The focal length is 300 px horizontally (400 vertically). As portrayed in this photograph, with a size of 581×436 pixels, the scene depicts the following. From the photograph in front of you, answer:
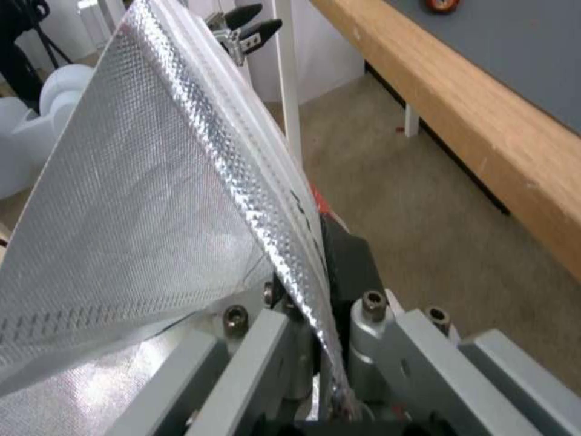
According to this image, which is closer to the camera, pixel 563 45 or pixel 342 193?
pixel 563 45

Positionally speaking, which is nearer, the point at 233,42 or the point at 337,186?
the point at 233,42

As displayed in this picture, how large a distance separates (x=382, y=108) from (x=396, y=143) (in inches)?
8.09

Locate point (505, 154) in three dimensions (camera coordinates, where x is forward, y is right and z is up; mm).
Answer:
(161, 118, 27)

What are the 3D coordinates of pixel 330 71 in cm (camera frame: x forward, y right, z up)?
(151.7, 19.2, 57.5)

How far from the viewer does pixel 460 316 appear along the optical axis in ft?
2.808

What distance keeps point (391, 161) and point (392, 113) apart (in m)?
0.254

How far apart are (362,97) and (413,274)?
810mm

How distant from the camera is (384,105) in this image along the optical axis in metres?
1.423

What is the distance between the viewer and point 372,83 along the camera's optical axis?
1529 millimetres

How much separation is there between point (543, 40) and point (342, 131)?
3.929ft

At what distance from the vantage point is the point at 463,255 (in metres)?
0.954

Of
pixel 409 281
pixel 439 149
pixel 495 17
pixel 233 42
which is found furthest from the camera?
pixel 439 149

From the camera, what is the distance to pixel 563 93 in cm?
17.8

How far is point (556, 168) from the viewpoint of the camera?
15.0cm

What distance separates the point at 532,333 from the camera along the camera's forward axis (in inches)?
31.52

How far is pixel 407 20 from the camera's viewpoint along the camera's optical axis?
26.3 centimetres

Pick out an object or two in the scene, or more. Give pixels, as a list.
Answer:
- foil wall [140,182]
